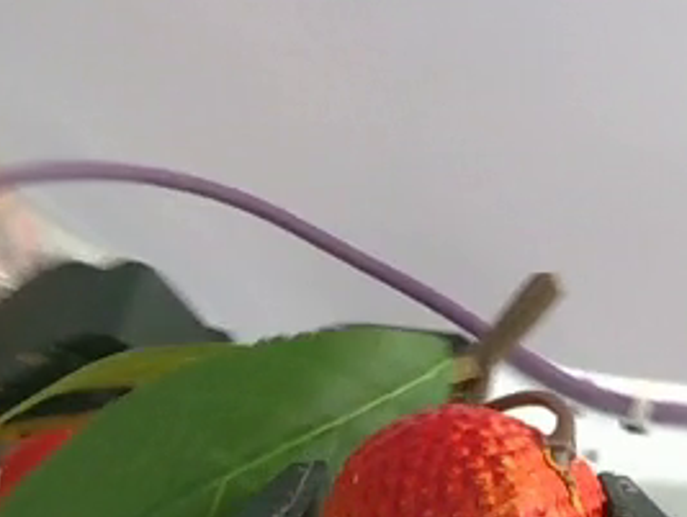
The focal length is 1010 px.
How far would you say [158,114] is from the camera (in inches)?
27.90

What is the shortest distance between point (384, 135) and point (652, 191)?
18.3cm

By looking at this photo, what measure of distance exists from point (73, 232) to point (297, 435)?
24.86 inches

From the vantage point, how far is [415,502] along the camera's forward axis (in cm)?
11.5

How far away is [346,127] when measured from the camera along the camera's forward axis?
2.247 ft

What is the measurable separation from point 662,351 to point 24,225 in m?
0.449

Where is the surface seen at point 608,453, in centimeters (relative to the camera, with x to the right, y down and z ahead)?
(8.9, 6.6, 32.5)

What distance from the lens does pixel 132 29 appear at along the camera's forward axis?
678 millimetres

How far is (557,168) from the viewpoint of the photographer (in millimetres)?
668

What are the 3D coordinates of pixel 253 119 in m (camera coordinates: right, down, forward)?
(-0.058, -0.091, 0.696)

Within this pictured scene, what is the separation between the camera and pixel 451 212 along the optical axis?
70.3 cm

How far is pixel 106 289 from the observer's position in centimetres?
32.4

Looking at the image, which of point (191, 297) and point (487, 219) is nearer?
point (487, 219)

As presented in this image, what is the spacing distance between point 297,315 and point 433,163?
16.9 centimetres

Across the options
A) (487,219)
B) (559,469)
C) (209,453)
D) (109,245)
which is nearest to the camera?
(559,469)

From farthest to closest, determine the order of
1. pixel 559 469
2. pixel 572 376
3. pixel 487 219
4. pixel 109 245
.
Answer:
pixel 109 245 > pixel 487 219 > pixel 572 376 > pixel 559 469

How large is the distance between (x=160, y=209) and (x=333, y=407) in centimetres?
59.6

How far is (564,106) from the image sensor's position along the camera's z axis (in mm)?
642

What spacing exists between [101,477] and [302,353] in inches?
1.49

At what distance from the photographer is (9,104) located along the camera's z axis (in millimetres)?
729

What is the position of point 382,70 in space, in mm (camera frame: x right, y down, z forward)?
(27, -118, 657)

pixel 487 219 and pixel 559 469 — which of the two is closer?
pixel 559 469

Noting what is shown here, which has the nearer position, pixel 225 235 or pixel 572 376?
pixel 572 376
